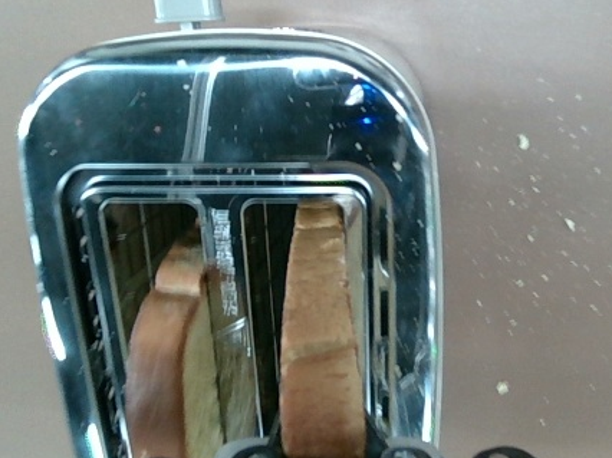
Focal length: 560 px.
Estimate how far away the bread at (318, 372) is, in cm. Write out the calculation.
Real size: about 1.6 cm
Edges: (282, 374), (358, 370)
Size in pixels = sqrt((358 - 282)^2 + (374 - 370)^2) = 76 px
Distance = focal length * real size / size in pixels = 560 * 1.6 / 76 = 11.8 cm
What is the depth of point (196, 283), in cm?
19.6
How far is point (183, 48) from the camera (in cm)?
18.0
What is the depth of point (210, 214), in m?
0.194
